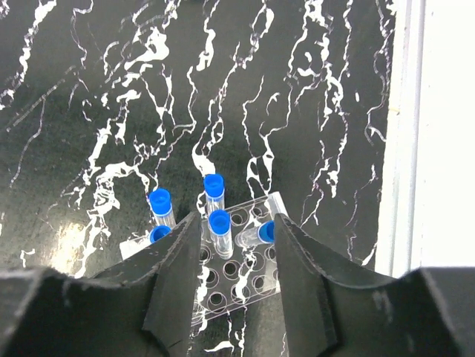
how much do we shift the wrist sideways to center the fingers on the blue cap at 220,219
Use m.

0.010 metres left

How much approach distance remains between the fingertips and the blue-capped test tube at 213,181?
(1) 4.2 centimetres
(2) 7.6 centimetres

1

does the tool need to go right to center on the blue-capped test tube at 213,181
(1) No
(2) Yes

1

